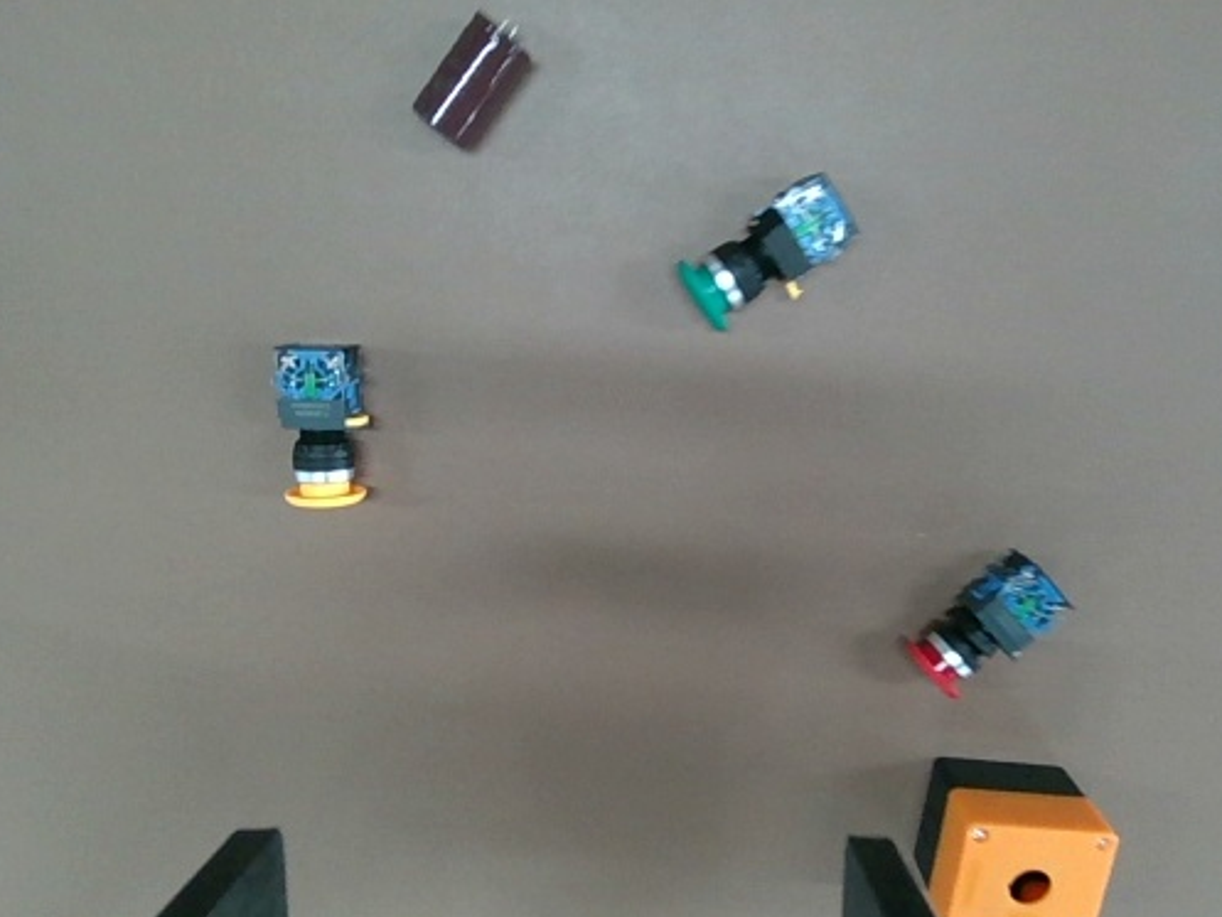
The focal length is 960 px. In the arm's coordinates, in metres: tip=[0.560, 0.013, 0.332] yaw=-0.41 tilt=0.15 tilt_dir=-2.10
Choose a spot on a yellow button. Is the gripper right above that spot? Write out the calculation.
Yellow button: pixel (325, 428)
Spot straight below the gripper: (619, 458)
Offset right in the image ≈ -0.139 m
Offset up in the image ≈ 0.021 m
Image right, in the arm's axes = (cos(yaw), sin(yaw)) = (cos(-0.41), sin(-0.41)) = (0.917, -0.399)
Image up, in the arm's axes = (-sin(yaw), cos(yaw)) = (0.399, 0.917)
Move = offset right · image right + offset up · image up = -0.139 · (0.917, -0.399) + 0.021 · (0.399, 0.917) = (-0.119, 0.075) m
Goal = tip + move = (0.560, 0.013) + (-0.119, 0.075) = (0.441, 0.088) m
Length of the move = √((-0.119)² + 0.075²) = 0.141 m
Lined up (within 0.02 m)? 0.141 ≥ 0.02, so no
